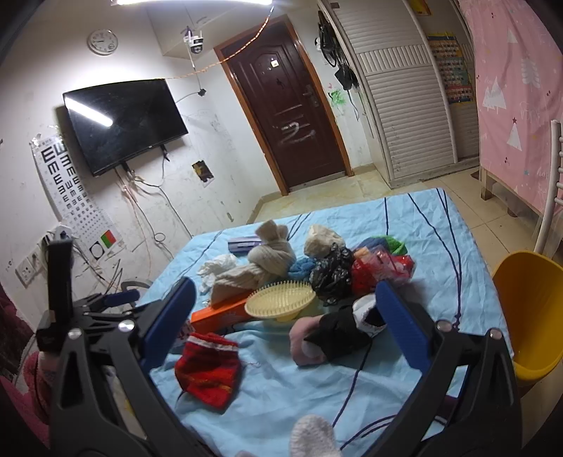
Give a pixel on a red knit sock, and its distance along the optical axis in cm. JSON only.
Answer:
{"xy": [208, 372], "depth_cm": 16.6}

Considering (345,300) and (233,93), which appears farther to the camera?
(233,93)

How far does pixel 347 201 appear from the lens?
1955 millimetres

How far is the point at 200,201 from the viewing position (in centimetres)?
164.3

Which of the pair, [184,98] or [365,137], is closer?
[184,98]

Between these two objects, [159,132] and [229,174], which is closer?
[159,132]

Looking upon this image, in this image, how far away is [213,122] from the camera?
2.083 metres

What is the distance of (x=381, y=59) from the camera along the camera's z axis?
123.8 centimetres

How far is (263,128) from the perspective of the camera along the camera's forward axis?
7.706 ft

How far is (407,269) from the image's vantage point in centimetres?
16.9

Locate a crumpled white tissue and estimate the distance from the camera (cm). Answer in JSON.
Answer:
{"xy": [216, 266], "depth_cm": 33.3}

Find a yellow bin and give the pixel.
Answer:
(528, 309)

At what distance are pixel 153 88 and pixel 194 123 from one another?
1.944ft

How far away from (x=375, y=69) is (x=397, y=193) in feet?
3.572

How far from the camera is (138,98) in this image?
104.9 centimetres

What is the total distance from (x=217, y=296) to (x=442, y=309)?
0.245m

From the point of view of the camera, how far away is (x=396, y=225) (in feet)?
0.903

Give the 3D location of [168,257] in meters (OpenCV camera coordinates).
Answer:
(-0.719, 0.224, 1.192)

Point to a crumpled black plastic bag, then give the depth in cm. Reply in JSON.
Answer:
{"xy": [330, 270], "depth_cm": 20.9}

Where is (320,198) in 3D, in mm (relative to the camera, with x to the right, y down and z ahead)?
(371, -240, 2251)

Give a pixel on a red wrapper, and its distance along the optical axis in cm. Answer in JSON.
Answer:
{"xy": [380, 270], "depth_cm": 16.9}

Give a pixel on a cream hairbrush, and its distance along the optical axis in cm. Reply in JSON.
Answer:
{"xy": [281, 302], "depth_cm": 21.1}

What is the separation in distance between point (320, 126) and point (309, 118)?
0.150 m
